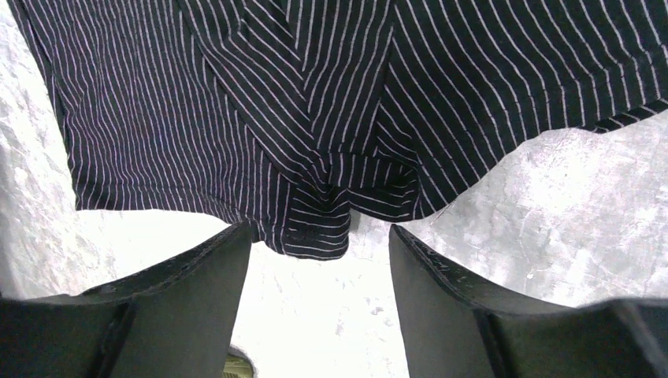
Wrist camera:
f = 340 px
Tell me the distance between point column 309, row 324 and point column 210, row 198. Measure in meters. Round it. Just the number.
0.10
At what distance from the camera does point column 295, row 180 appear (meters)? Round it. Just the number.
0.17
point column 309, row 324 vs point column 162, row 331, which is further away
point column 309, row 324
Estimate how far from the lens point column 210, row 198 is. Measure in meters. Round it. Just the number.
0.20
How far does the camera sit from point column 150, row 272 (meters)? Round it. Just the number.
0.09
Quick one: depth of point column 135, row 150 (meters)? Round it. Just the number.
0.21
